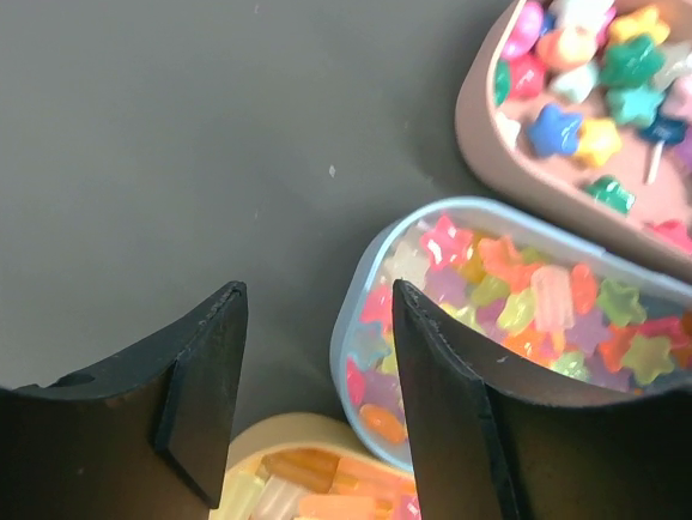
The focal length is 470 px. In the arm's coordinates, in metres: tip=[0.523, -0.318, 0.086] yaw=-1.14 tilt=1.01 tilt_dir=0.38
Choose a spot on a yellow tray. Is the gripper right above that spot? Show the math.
Yellow tray: at (285, 434)
Where the gripper would land: (307, 294)
Error right in the picture ≈ -0.009 m
Error up in the picture ≈ -0.052 m
Picture right, in the arm's axes = (cos(yaw), sin(yaw)) = (cos(-1.14), sin(-1.14)) = (0.418, -0.909)
Picture up, in the arm's axes = (-sin(yaw), cos(yaw)) = (0.909, 0.418)
Move = error right × picture right + error up × picture up = -0.009 × (0.418, -0.909) + (-0.052) × (0.909, 0.418) = (-0.051, -0.014) m
New position = tip + move = (0.523, -0.318) + (-0.051, -0.014) = (0.472, -0.332) m
Length of the move = √((-0.051)² + (-0.014)²) = 0.053 m
Lined up (within 0.02 m)? 0.053 ≥ 0.02, so no
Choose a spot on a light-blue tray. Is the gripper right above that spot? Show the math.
Light-blue tray: at (347, 306)
Where the gripper would land: (307, 294)
Error right in the picture ≈ 0.015 m
Error up in the picture ≈ -0.005 m
Picture right, in the arm's axes = (cos(yaw), sin(yaw)) = (cos(-1.14), sin(-1.14)) = (0.418, -0.909)
Picture up, in the arm's axes = (-sin(yaw), cos(yaw)) = (0.909, 0.418)
Move = error right × picture right + error up × picture up = 0.015 × (0.418, -0.909) + (-0.005) × (0.909, 0.418) = (0.002, -0.016) m
New position = tip + move = (0.523, -0.318) + (0.002, -0.016) = (0.525, -0.334) m
Length of the move = √(0.002² + (-0.016)²) = 0.016 m
Lined up (within 0.02 m)? 0.016 < 0.02, so yes
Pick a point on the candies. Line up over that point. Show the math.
Candies: at (489, 292)
Where the gripper would land: (307, 294)
Error right in the picture ≈ 0.075 m
Error up in the picture ≈ 0.001 m
Picture right, in the arm's axes = (cos(yaw), sin(yaw)) = (cos(-1.14), sin(-1.14)) = (0.418, -0.909)
Picture up, in the arm's axes = (-sin(yaw), cos(yaw)) = (0.909, 0.418)
Move = error right × picture right + error up × picture up = 0.075 × (0.418, -0.909) + 0.001 × (0.909, 0.418) = (0.032, -0.068) m
New position = tip + move = (0.523, -0.318) + (0.032, -0.068) = (0.555, -0.386) m
Length of the move = √(0.032² + (-0.068)²) = 0.075 m
Lined up already (within 0.02 m)? 0.075 ≥ 0.02, so no
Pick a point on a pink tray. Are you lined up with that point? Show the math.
Pink tray: at (478, 125)
Where the gripper would land: (307, 294)
Error right in the picture ≈ 0.068 m
Error up in the picture ≈ 0.068 m
Picture right, in the arm's axes = (cos(yaw), sin(yaw)) = (cos(-1.14), sin(-1.14)) = (0.418, -0.909)
Picture up, in the arm's axes = (-sin(yaw), cos(yaw)) = (0.909, 0.418)
Move = error right × picture right + error up × picture up = 0.068 × (0.418, -0.909) + 0.068 × (0.909, 0.418) = (0.090, -0.033) m
New position = tip + move = (0.523, -0.318) + (0.090, -0.033) = (0.613, -0.351) m
Length of the move = √(0.090² + (-0.033)²) = 0.096 m
Lined up (within 0.02 m)? 0.096 ≥ 0.02, so no
